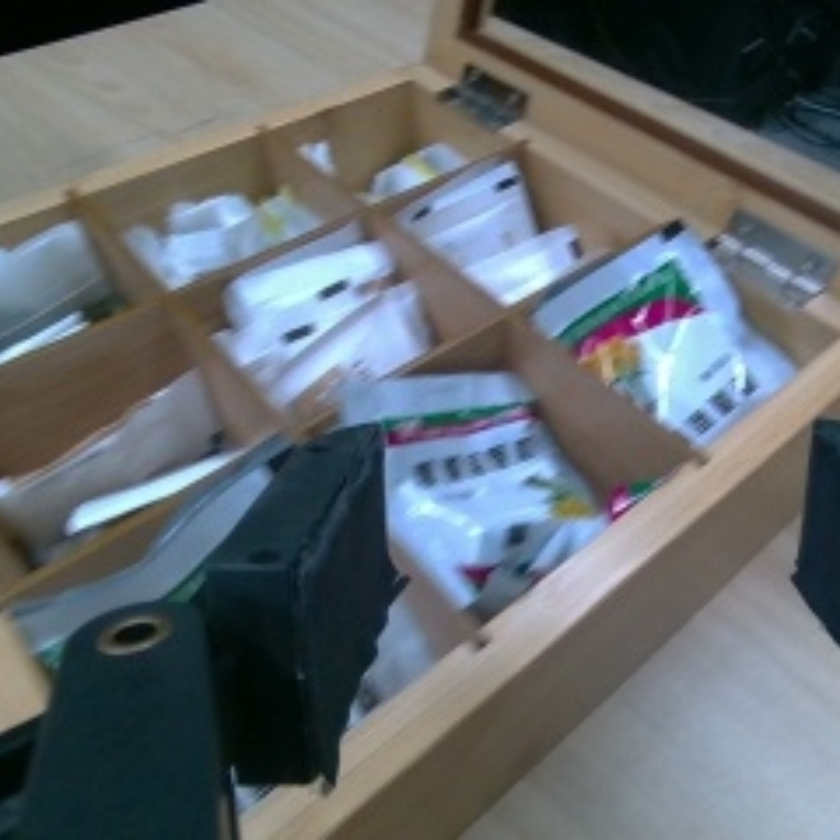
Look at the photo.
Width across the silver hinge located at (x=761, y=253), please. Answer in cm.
1.8 cm
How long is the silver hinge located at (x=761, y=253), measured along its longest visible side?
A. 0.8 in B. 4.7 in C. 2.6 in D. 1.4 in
D. 1.4 in
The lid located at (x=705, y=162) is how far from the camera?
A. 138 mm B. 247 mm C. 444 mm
B. 247 mm
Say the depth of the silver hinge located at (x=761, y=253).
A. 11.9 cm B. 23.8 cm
B. 23.8 cm
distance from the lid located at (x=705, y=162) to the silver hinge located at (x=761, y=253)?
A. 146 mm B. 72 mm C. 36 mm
C. 36 mm
